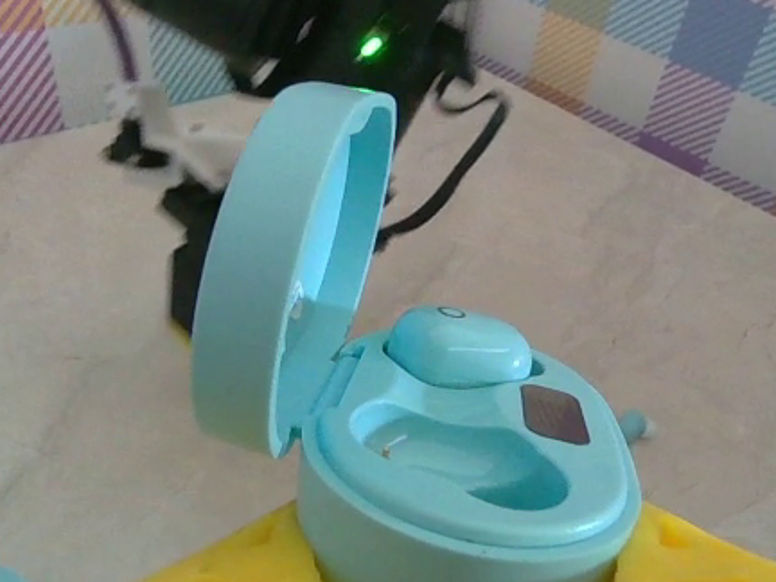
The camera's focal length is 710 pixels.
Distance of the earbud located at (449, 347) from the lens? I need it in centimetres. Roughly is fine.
Measured from the camera, the earbud located at (449, 347) is 10 cm away.

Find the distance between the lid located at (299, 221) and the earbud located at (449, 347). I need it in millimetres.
The 3D distance between the lid located at (299, 221) and the earbud located at (449, 347) comes to 35 mm.

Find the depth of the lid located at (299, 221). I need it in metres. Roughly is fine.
In camera coordinates, the lid located at (299, 221) has a depth of 0.07 m.

